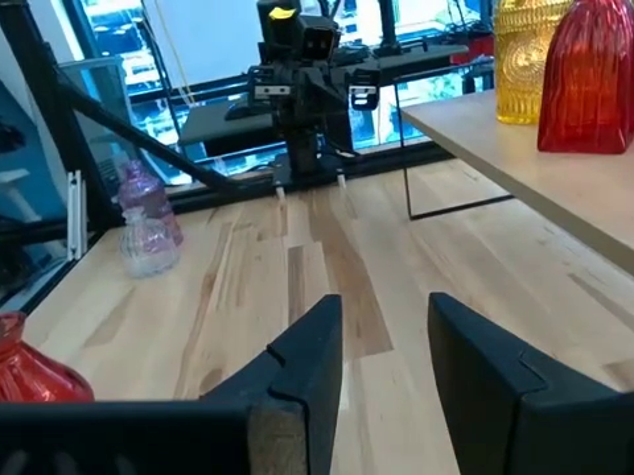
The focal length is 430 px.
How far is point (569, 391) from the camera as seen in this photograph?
2.27 inches

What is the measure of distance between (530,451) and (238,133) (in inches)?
42.39

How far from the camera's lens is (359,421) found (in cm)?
29.3

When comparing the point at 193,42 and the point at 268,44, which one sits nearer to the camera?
the point at 268,44

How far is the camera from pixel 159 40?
302.8 centimetres

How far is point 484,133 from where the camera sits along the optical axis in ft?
1.108

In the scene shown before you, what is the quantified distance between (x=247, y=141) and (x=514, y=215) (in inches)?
28.88

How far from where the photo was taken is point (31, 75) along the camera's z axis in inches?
25.75

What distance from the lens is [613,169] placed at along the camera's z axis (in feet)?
0.745

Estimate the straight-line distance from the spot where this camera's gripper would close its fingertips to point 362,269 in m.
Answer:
0.367

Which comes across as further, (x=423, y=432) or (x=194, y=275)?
(x=194, y=275)

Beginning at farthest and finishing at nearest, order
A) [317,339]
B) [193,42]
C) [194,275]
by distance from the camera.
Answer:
[193,42]
[194,275]
[317,339]

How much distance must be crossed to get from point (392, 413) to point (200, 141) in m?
0.921

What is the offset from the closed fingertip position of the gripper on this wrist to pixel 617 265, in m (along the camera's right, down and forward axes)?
(0.108, -0.007, 0.062)

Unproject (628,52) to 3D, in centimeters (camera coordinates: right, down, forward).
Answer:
(17.9, -10.7, 23.2)

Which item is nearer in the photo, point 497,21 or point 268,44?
point 497,21

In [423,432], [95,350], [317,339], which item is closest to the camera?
[317,339]

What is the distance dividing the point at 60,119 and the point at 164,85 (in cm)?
278.6

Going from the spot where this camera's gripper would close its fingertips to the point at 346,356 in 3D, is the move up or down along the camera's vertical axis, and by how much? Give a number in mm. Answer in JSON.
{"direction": "down", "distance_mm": 80}

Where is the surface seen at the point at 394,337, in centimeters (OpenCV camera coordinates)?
(6.7, 8.5, 36.3)

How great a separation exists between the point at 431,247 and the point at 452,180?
0.217 meters

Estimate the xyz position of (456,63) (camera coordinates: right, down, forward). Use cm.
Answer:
(37.1, -46.2, 111.3)

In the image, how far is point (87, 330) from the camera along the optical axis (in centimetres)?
47.5

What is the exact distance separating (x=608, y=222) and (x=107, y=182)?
759mm

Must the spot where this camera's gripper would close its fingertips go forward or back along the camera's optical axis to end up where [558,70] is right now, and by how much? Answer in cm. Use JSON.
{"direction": "forward", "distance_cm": 14.2}

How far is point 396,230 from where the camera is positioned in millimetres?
543

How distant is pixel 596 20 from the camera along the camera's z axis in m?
0.233
